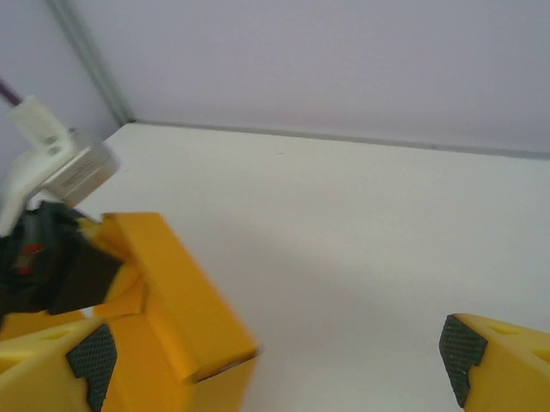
What distance separates point column 483, row 208 from the camera in centimetres? Just the number. 40.3
Given point column 355, row 219 and point column 141, row 190, return the one closer to the camera. point column 355, row 219
Next: point column 304, row 158 or point column 402, row 21, which is closer to the camera? point column 402, row 21
If you measured from the camera, would point column 21, row 180 or point column 528, row 25 be closer? point column 21, row 180
